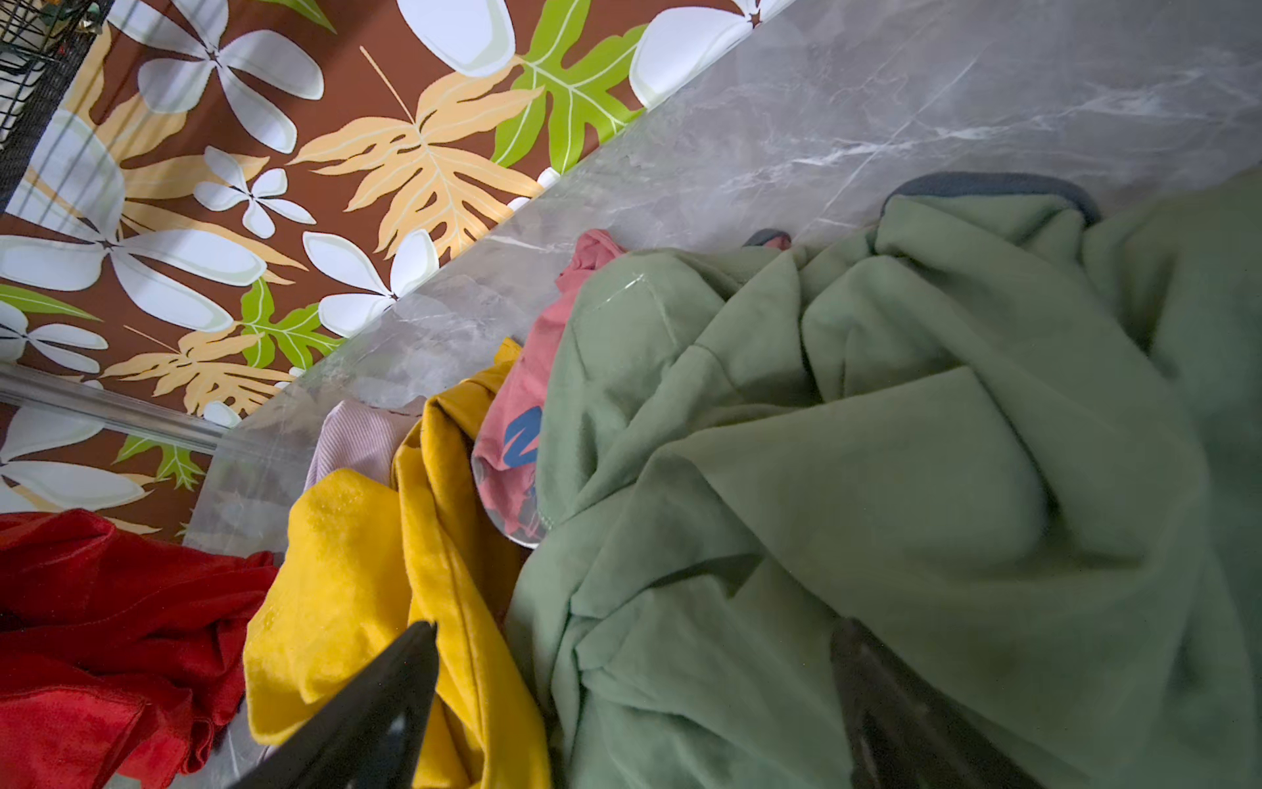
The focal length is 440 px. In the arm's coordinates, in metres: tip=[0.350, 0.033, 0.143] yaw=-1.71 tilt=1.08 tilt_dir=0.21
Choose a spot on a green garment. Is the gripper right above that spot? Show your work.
Green garment: pixel (931, 429)
Spot straight below the gripper: (709, 649)
Error right in the image ≈ 0.068 m
Error up in the image ≈ 0.046 m
Image right, in the arm's axes = (cos(yaw), sin(yaw)) = (cos(-1.71), sin(-1.71)) = (-0.139, -0.990)
Image up, in the arm's axes = (-sin(yaw), cos(yaw)) = (0.990, -0.139)
Move = error right × image right + error up × image up = 0.068 × (-0.139, -0.990) + 0.046 × (0.990, -0.139) = (0.036, -0.074) m
Goal = tip + move = (0.350, 0.033) + (0.036, -0.074) = (0.386, -0.041) m
Length of the move = √(0.036² + (-0.074)²) = 0.082 m
Lined up (within 0.02 m)? 0.082 ≥ 0.02, so no
